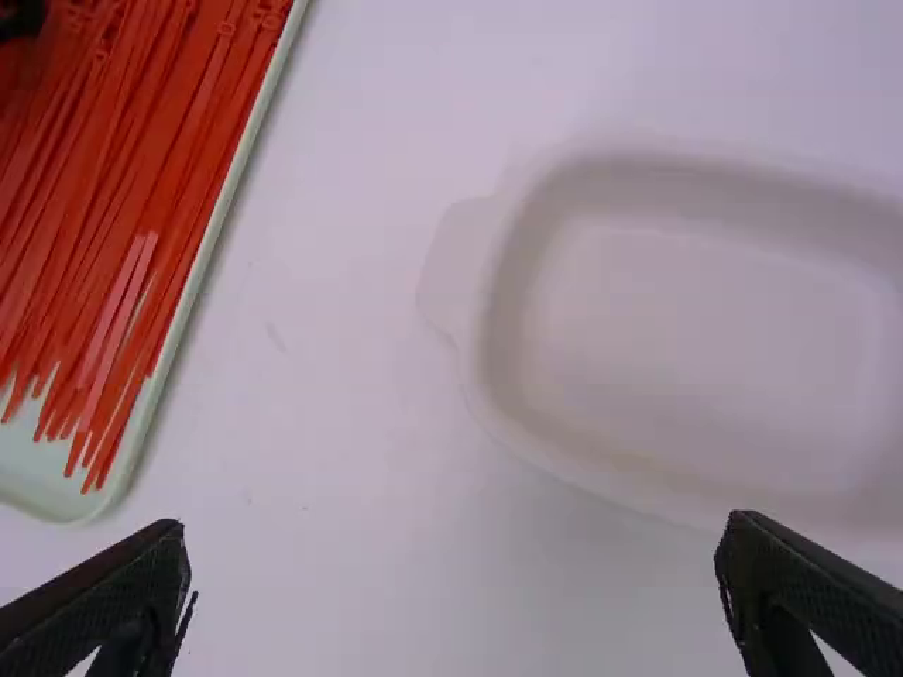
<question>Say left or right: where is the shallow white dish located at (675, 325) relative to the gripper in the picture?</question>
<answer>right</answer>
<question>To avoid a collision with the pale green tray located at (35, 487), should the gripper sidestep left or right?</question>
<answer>right</answer>
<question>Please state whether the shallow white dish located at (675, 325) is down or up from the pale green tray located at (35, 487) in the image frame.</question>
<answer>up</answer>
